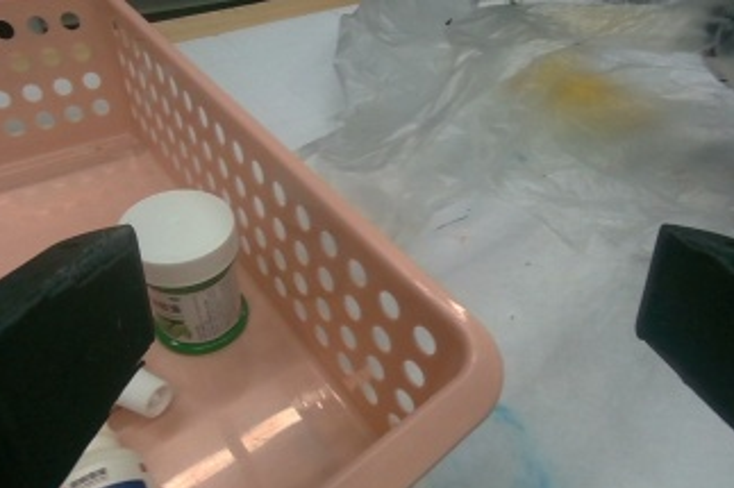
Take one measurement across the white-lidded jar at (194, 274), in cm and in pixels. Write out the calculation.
Actual span ≈ 6.4 cm
Endpoints: (169, 192), (218, 348)
Span in the image = √((218 − 169)² + (348 − 192)²) = 164 px
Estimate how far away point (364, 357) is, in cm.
16.5
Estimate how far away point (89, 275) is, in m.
0.068
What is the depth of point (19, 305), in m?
0.058
